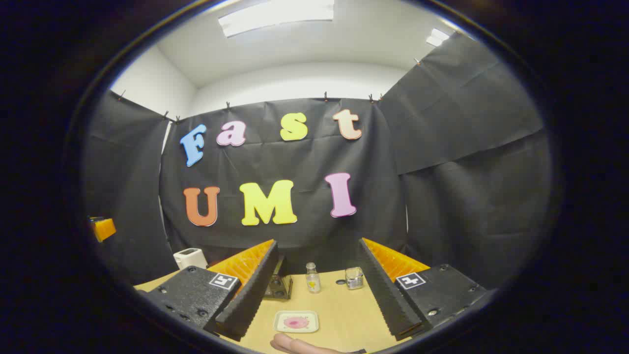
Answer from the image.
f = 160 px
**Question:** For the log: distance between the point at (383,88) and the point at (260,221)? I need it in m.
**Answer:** 2.240 meters

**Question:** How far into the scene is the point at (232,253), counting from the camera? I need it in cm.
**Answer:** 80.8 centimeters

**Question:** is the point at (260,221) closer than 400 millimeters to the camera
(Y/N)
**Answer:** N

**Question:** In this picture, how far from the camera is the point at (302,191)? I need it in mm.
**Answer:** 989 millimeters

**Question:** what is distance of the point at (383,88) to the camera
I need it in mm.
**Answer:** 1639 millimeters

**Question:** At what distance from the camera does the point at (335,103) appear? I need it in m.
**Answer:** 1.155 meters

